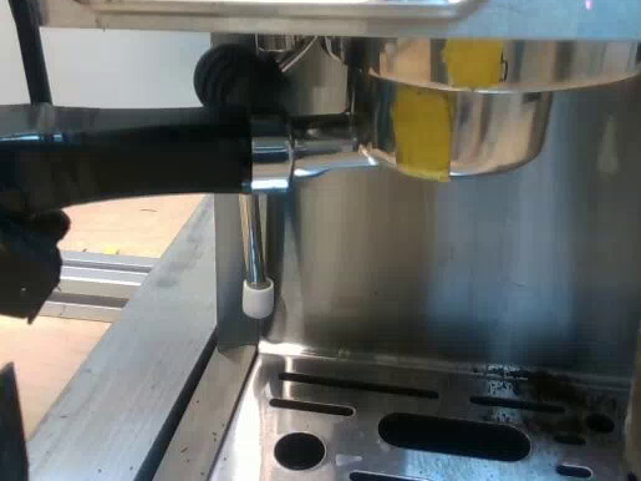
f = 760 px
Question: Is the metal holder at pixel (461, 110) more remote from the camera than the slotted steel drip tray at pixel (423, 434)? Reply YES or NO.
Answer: NO.

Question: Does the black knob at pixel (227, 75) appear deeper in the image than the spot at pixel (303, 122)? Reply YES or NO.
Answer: YES.

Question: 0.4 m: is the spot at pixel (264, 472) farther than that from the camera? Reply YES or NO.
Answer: NO.

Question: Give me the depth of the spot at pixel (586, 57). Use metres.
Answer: It's 0.172 m away.

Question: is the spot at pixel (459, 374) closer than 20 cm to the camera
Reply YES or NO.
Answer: NO.

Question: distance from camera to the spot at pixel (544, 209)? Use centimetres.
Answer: Roughly 28.8 cm from the viewpoint.

